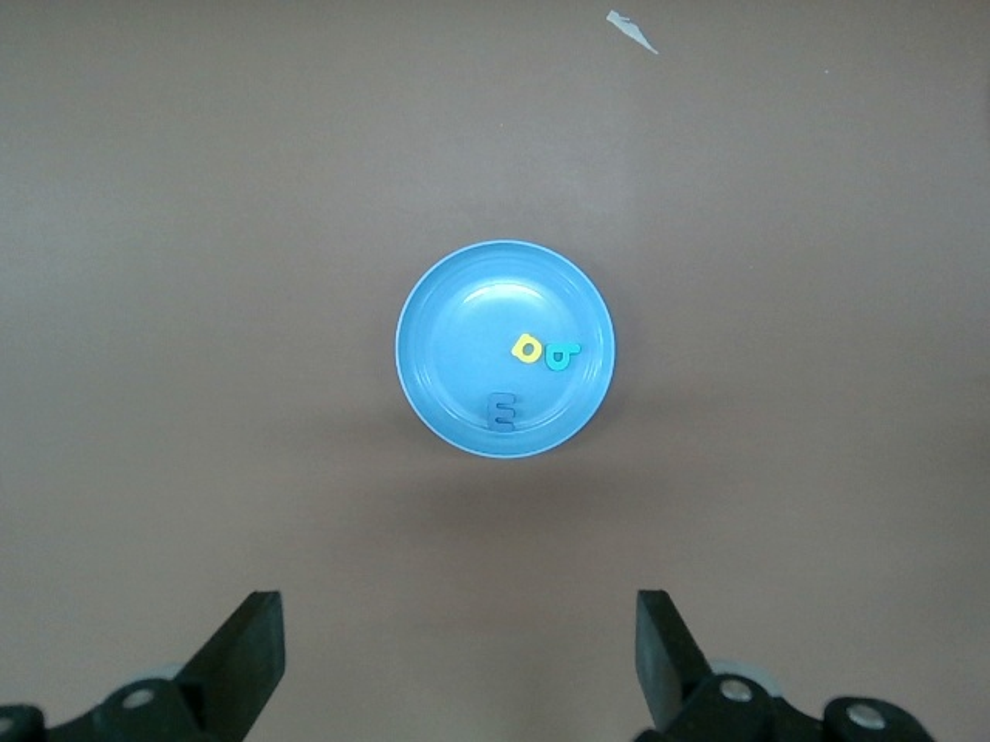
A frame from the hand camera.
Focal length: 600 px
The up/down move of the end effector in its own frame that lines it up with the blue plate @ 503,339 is 6.3 centimetres up.
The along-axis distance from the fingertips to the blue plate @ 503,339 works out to 40.1 centimetres.
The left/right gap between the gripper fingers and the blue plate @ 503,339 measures 1.3 centimetres to the right.
